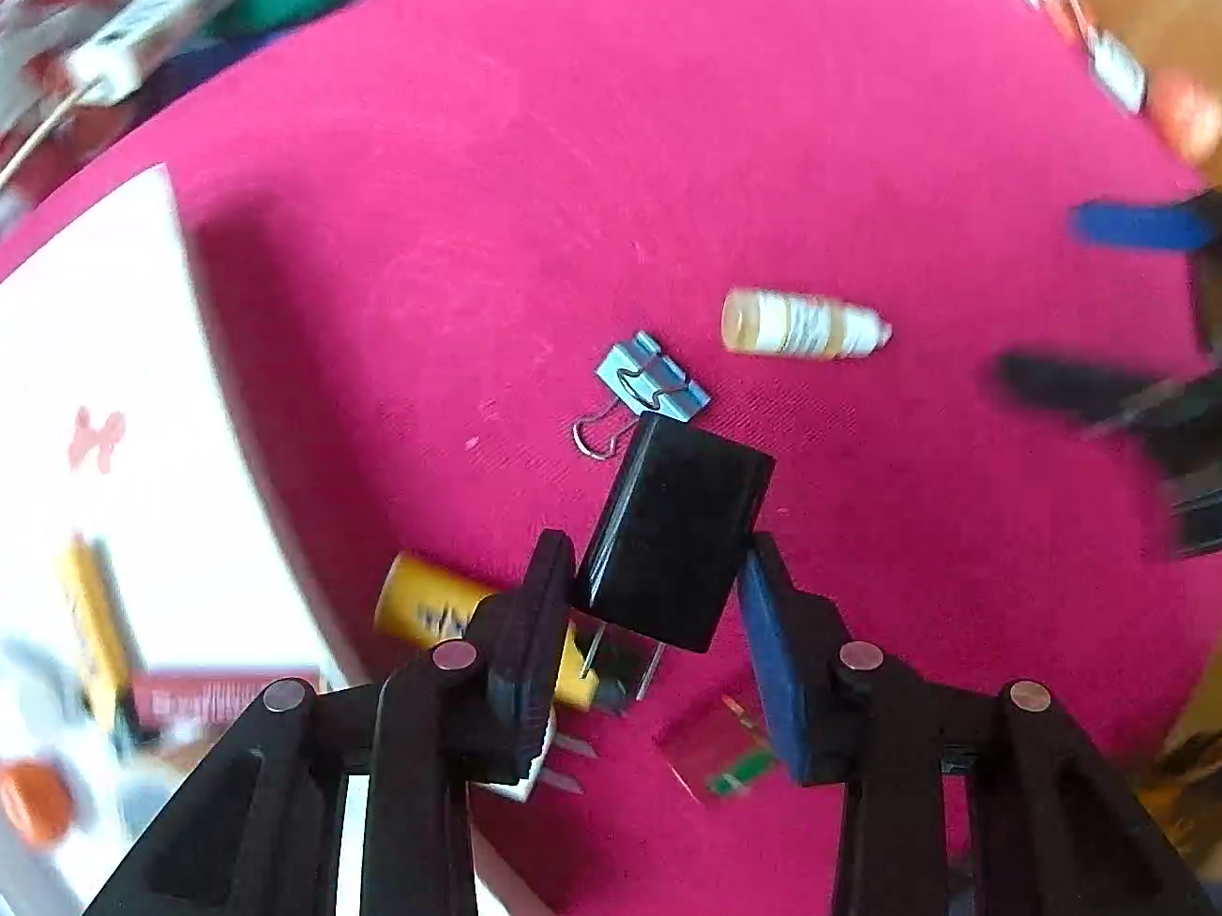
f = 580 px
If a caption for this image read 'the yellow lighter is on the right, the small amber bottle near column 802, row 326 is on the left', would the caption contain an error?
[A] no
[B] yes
[B]
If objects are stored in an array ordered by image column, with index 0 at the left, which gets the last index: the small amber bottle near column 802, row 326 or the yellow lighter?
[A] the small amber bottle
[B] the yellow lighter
[A]
